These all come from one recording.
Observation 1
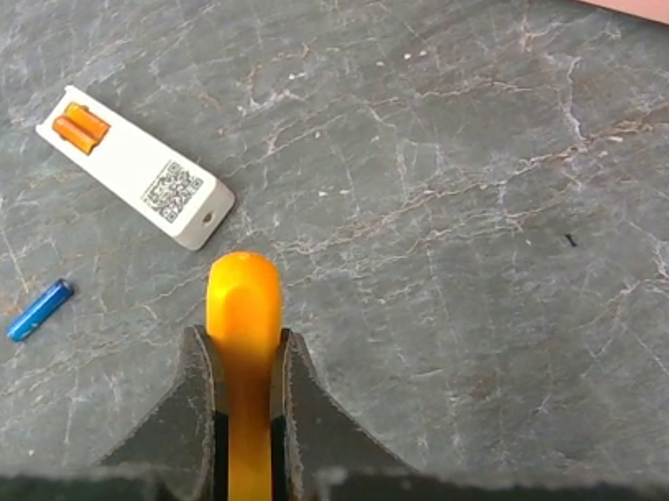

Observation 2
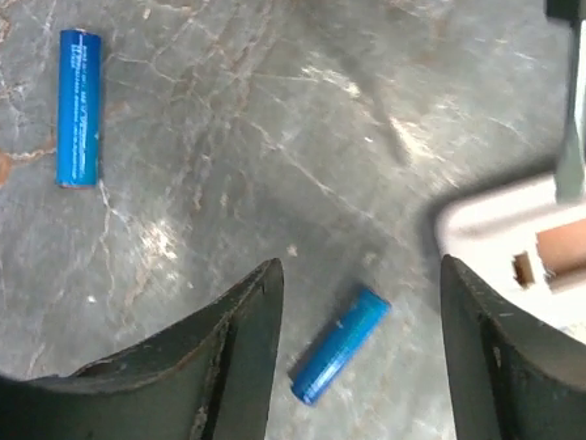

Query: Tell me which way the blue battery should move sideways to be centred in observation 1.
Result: Right.
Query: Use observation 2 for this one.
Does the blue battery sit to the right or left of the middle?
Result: Left.
